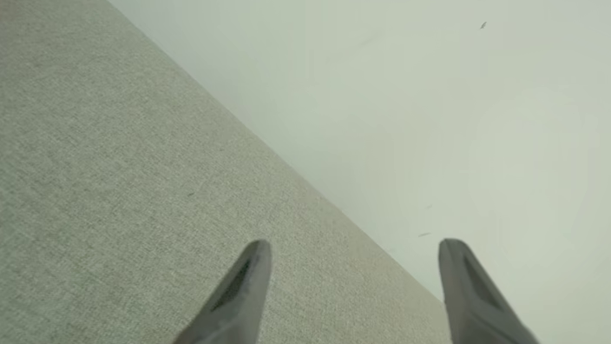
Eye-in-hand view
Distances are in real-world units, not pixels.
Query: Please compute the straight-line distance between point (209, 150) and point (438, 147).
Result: Roughly 35 cm in a straight line.
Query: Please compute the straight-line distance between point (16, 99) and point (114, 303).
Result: Roughly 11 cm in a straight line.
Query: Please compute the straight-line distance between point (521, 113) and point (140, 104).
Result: Roughly 45 cm in a straight line.
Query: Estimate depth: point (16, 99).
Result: Approximately 21 cm.
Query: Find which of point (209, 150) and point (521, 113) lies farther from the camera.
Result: That's point (521, 113).
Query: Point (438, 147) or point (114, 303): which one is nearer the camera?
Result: Going with point (114, 303).
